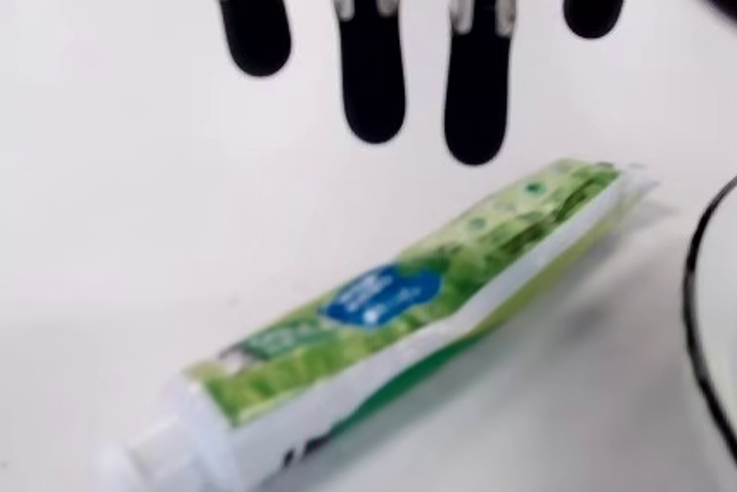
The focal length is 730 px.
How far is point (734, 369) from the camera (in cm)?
15.0
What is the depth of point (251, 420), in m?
0.13
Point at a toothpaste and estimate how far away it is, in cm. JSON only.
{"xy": [256, 406], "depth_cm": 13.0}
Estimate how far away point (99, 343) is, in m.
0.17
